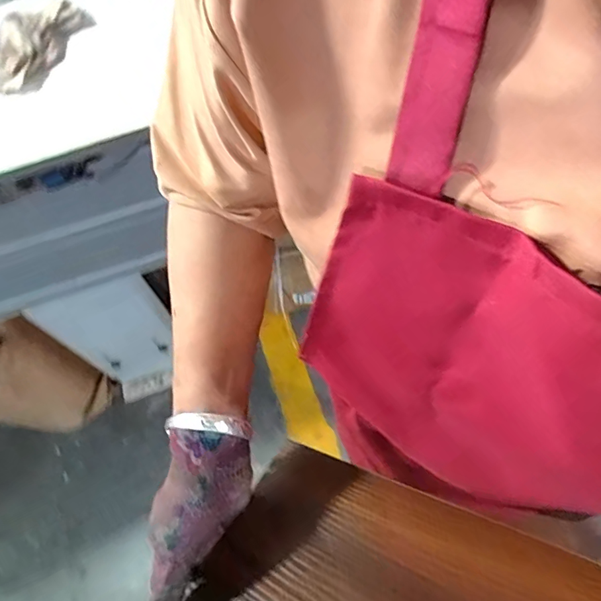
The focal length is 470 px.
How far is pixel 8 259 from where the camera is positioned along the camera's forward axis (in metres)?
0.842

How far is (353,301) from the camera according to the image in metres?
0.217

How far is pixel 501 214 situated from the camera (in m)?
0.165

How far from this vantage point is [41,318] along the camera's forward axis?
39.75 inches

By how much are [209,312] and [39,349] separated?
1.004m

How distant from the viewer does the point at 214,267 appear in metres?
0.340

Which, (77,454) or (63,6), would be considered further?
(77,454)

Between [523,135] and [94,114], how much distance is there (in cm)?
97.1

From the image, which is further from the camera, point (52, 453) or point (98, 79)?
point (52, 453)

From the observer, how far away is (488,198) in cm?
16.6

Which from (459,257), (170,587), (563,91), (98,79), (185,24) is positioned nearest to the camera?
(563,91)

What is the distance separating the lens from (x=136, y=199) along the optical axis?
77.6 cm

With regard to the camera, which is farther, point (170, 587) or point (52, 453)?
point (52, 453)

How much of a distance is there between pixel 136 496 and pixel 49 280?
0.816m

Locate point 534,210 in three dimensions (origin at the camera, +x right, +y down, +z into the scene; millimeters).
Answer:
(80, -31, 158)

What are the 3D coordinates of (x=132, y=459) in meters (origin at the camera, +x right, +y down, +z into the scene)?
(-0.496, 0.471, 1.433)

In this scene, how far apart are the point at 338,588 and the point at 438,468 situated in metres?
0.109

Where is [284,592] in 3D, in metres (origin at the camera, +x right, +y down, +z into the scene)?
(-0.010, 0.201, 0.327)

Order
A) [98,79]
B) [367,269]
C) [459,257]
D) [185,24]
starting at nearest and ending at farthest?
[459,257], [367,269], [185,24], [98,79]

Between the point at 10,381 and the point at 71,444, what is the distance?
12.45 inches

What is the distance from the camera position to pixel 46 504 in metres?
1.375

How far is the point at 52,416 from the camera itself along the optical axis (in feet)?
4.391

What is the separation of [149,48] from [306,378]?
2.904 ft
